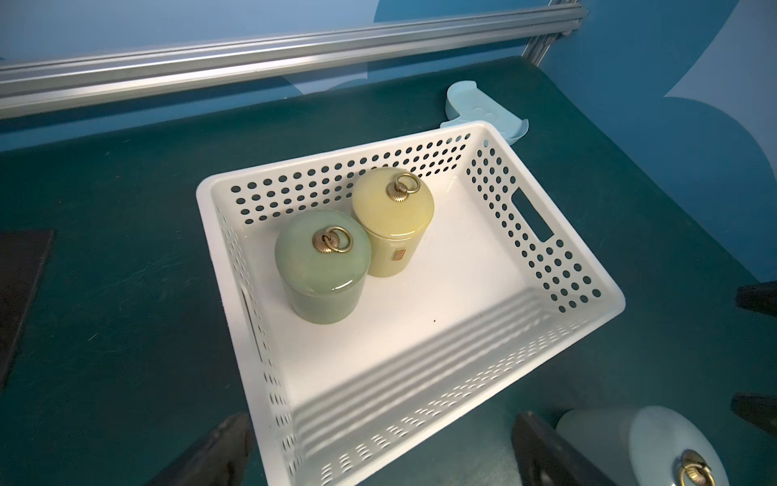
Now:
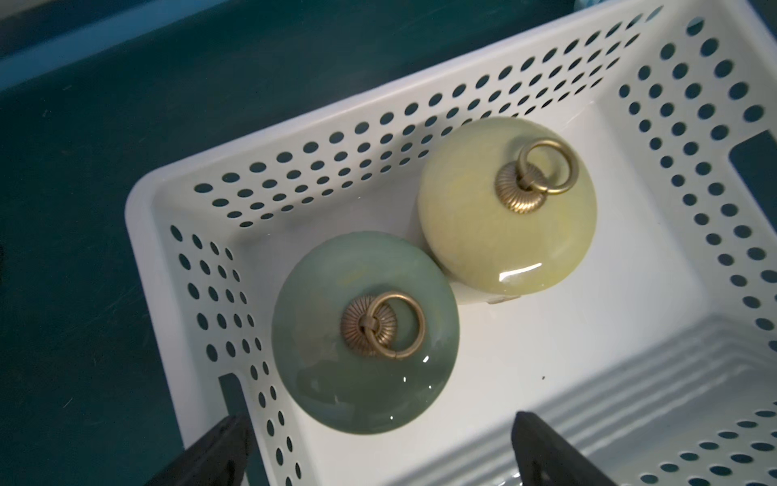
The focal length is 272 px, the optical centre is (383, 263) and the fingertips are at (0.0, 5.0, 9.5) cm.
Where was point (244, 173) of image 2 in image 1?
[259, 184]
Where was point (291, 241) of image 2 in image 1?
[274, 236]
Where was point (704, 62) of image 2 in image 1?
[492, 158]
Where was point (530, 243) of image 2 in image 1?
[403, 214]
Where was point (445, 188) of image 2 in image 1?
[364, 193]
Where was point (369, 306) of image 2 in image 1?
[326, 230]
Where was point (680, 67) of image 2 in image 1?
[485, 160]
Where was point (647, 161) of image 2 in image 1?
[484, 207]
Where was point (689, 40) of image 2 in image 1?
[485, 149]
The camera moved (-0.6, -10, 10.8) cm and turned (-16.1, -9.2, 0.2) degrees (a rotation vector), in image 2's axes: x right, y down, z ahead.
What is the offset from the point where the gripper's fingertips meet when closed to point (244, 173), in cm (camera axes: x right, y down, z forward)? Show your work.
Same point in image 1: (259, 184)
Lens distortion: small
Corrected for the turn = (259, 184) rotated by (16.1, 9.2, -0.2) degrees = (296, 100)
Shift in y = 100 - 173 = -73 px
Pixels from centre = 100 - 263 = -163 px
Depth = (focal length * move down - pixels from centre * move ahead) / shift = (272 * (-10) - (-163) * 10.8) / (-73) = (-2720 - (-1760.4)) / (-73) = -959.6 / (-73) = 13.1 cm
Right of the camera ≈ -6.6 cm
Down from the camera ≈ -4.1 cm
Offset = (right, down, depth) - fingertips = (-6.6, -4.1, 13.1) - (0.0, 5.0, 9.5) = (-6.6, -9.1, 3.6) cm
Between the fingers? no
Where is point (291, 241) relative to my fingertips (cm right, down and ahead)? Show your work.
Same point in image 1: (274, 236)
Lens distortion: small
Corrected for the turn = (274, 236) rotated by (16.1, 9.2, -0.2) degrees = (316, 158)
Shift in y = 158 - 241 = -83 px
Pixels from centre = 158 - 263 = -105 px
Depth = (focal length * move down - pixels from centre * move ahead) / shift = (272 * (-10) - (-105) * 10.8) / (-83) = (-2720 - (-1134)) / (-83) = -1586 / (-83) = 19.1 cm
Right of the camera ≈ -6.5 cm
Down from the camera ≈ -1.4 cm
Offset = (right, down, depth) - fingertips = (-6.5, -1.4, 19.1) - (0.0, 5.0, 9.5) = (-6.5, -6.4, 9.6) cm
Between the fingers? no
